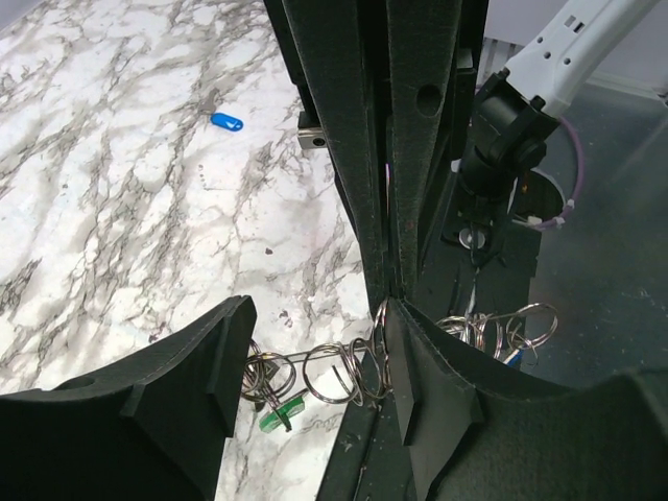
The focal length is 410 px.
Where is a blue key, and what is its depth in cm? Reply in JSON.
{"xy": [228, 120], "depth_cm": 56.6}
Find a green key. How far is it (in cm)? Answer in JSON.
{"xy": [279, 416], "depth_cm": 37.8}
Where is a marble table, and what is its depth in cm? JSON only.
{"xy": [126, 209], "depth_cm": 49.2}
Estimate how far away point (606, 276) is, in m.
0.467
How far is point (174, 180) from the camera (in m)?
0.515
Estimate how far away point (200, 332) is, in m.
0.108
